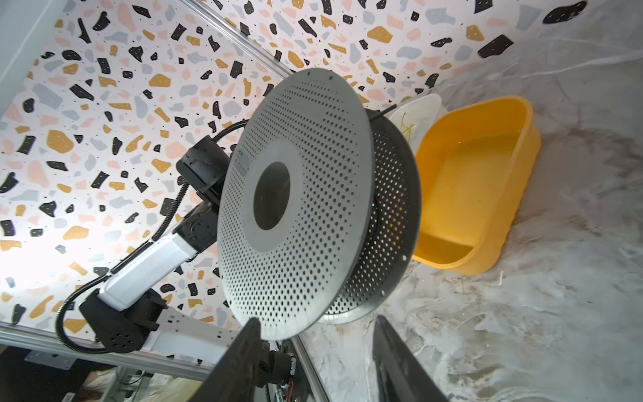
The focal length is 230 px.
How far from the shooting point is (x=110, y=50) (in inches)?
26.87

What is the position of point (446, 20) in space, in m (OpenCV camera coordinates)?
(0.263, -0.337, 0.455)

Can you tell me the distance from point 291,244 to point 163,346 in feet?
1.497

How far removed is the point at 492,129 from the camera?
0.361 meters

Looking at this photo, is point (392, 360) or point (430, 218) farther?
point (430, 218)

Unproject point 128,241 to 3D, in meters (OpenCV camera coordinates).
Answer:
(-0.599, 0.128, 0.723)

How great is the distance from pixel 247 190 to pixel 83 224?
79.1cm

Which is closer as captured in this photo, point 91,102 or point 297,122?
point 297,122

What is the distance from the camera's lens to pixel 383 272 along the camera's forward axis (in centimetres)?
16.1

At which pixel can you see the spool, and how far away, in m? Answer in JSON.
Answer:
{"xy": [305, 244], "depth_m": 0.142}

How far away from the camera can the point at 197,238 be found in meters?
0.372

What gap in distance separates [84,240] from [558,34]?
1.186 meters

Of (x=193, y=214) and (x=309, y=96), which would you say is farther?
(x=193, y=214)

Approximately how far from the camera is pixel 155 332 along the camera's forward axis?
42.6 cm

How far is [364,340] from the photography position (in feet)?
1.389

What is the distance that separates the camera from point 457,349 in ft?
0.949

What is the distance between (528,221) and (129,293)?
0.603 m

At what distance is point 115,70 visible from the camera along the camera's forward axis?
69.1 centimetres
